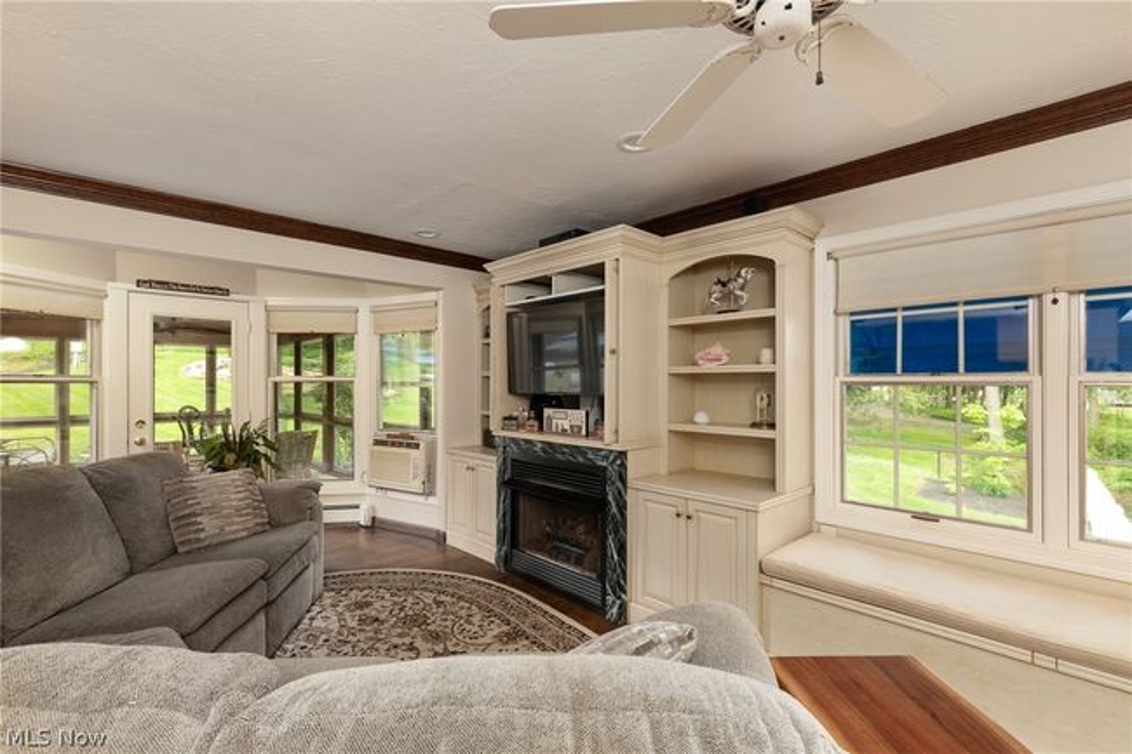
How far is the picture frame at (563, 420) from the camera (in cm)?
318.4
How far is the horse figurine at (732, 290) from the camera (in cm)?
289.6
